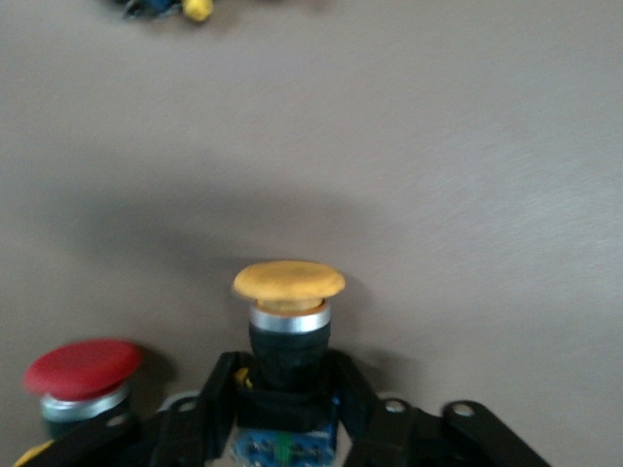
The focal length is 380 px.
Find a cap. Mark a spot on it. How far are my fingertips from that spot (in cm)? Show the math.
Where the fingertips would meet: pixel (288, 372), depth ≈ 16.4 cm
Cap: pixel (289, 281), depth ≈ 13.1 cm
Forward = object depth − fingertip depth = 13.1 − 16.4 = -3.3 cm
Right of the fingertips ≈ 0.2 cm
Down from the fingertips ≈ -4.4 cm
Straight-line distance = √(forward² + right² + down²) = √((-3.3)² + 0.2² + (-4.4)²) = 5.5 cm
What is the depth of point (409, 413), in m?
0.112
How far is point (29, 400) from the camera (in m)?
0.172
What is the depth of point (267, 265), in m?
0.149
